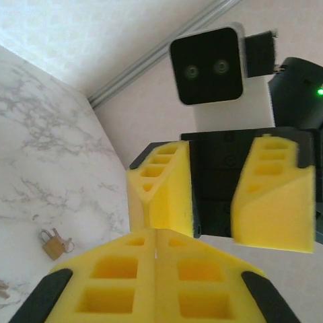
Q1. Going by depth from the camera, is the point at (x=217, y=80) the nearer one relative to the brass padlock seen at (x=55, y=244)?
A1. Yep.

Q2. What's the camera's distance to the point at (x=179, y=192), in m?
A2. Approx. 0.136 metres.

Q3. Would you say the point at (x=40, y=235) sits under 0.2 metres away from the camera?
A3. Nope.

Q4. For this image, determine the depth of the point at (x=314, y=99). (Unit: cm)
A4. Approx. 20.7 centimetres.

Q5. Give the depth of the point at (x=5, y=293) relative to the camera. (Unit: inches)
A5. Approx. 10.2 inches.

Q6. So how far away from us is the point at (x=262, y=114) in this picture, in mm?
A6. Approx. 167 millimetres.

